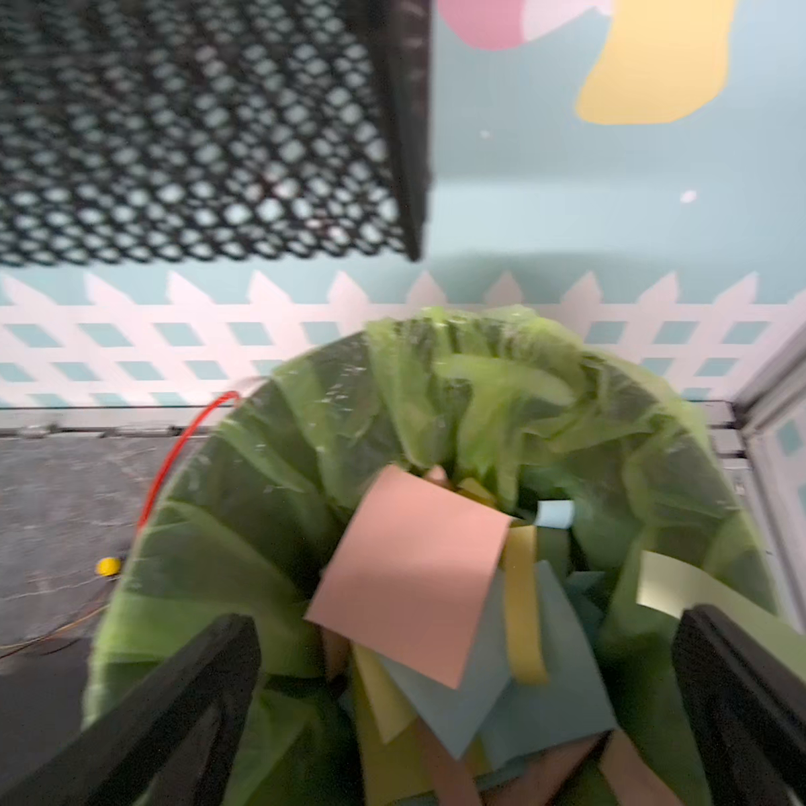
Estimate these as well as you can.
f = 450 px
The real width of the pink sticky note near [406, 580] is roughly 74 mm.
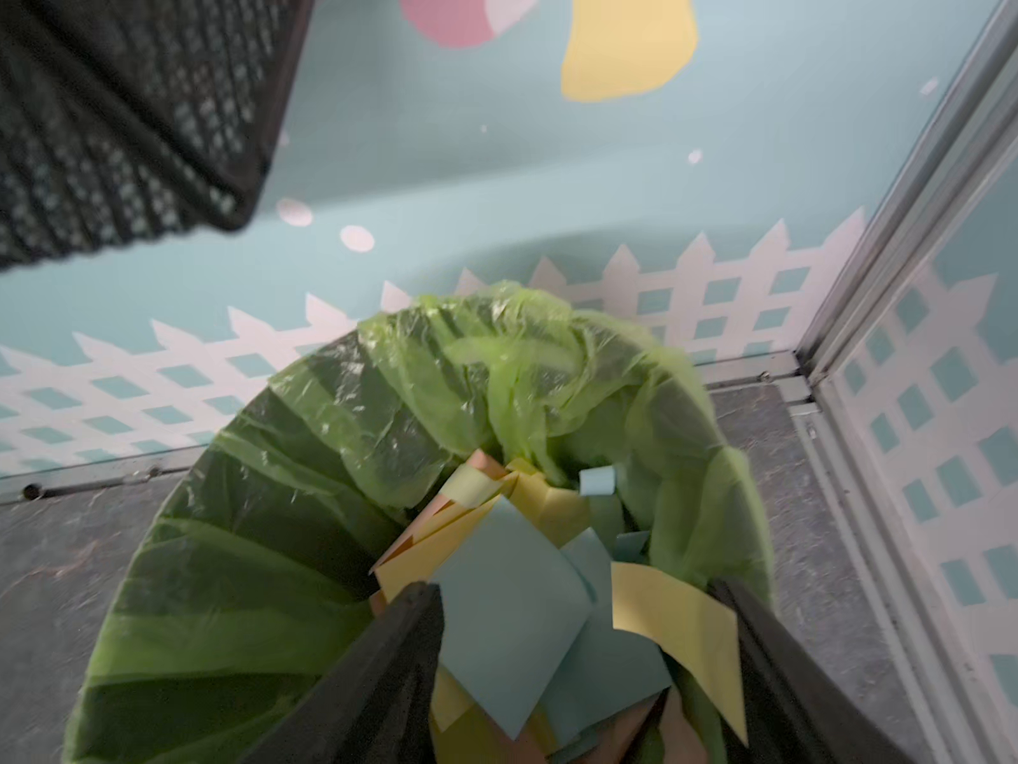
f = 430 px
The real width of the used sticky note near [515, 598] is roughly 75 mm.
